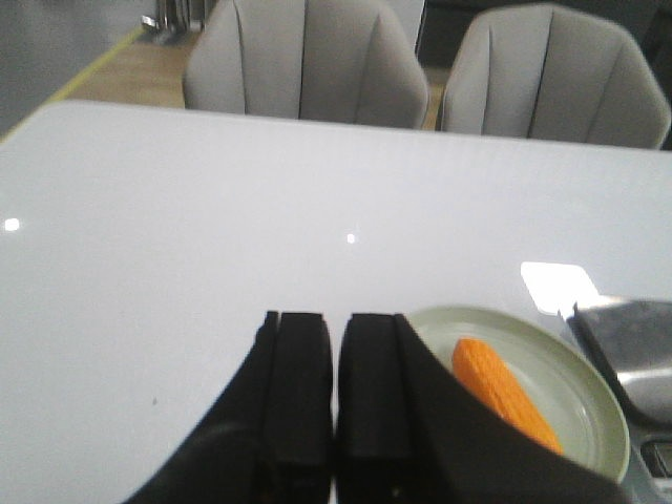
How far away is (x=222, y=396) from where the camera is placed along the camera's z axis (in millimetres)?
81

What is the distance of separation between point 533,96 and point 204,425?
1.232m

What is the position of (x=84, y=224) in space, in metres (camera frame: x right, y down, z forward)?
(-0.283, -0.005, 0.581)

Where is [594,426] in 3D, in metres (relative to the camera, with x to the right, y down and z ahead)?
(0.202, 0.155, 0.406)

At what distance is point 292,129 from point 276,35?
31.6 centimetres

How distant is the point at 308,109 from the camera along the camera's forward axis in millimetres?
1138

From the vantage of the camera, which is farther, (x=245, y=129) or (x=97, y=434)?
(x=245, y=129)

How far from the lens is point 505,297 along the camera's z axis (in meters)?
0.548

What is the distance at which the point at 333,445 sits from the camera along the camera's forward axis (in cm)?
7.6

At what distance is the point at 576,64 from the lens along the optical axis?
44.26 inches

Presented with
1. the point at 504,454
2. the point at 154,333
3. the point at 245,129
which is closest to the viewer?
the point at 504,454

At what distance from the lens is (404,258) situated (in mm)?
587

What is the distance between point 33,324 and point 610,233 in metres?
0.664

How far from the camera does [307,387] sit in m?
0.085

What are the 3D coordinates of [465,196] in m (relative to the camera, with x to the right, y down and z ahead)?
(0.180, -0.044, 0.718)

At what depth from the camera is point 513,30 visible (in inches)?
43.79

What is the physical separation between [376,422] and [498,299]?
19.44 inches

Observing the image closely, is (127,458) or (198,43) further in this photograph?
(198,43)

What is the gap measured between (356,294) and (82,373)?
25.5cm

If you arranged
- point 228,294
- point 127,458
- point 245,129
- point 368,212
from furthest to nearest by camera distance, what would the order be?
point 245,129 → point 368,212 → point 228,294 → point 127,458

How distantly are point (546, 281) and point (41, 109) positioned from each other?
77.3 cm

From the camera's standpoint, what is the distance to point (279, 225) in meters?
0.617

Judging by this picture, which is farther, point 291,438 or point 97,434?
point 97,434
